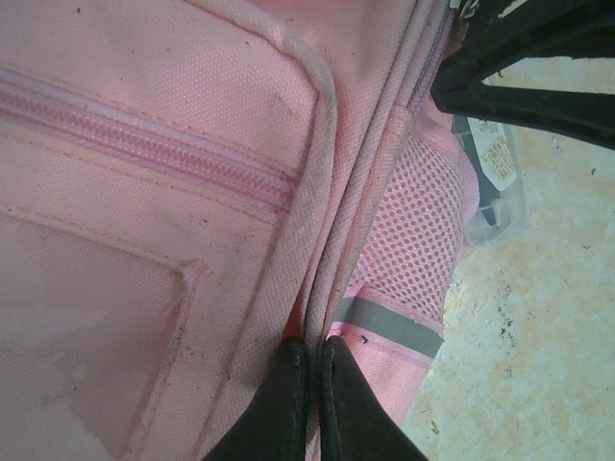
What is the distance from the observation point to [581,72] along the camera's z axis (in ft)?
0.837

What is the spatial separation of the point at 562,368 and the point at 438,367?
0.292ft

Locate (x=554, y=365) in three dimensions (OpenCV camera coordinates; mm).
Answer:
(159, 86, 236)

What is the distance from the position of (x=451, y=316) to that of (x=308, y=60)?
0.172 metres

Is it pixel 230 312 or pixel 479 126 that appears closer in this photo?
pixel 230 312

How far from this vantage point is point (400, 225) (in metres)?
0.118

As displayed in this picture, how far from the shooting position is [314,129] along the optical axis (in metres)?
0.114

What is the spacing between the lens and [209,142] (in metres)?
0.114

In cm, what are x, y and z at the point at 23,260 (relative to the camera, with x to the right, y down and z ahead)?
(-8.8, 0.9, 11.6)

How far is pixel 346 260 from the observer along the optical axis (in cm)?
10.9

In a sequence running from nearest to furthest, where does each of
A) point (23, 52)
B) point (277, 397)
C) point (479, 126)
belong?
point (277, 397) → point (23, 52) → point (479, 126)

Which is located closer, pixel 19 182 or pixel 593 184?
pixel 19 182

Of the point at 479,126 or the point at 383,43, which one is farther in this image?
the point at 479,126

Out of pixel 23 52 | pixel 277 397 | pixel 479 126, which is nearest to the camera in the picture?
pixel 277 397

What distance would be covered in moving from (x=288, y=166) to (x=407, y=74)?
4.5 centimetres

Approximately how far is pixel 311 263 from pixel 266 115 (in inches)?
1.84

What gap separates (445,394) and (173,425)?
0.164 meters

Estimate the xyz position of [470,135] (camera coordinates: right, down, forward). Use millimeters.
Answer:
(98, -56, 221)

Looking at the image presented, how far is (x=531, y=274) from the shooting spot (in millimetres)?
237

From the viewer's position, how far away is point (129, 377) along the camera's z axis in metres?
0.120

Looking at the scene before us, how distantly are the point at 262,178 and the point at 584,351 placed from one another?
25.1cm

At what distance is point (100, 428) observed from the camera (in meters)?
0.120

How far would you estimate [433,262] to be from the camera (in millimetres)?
121
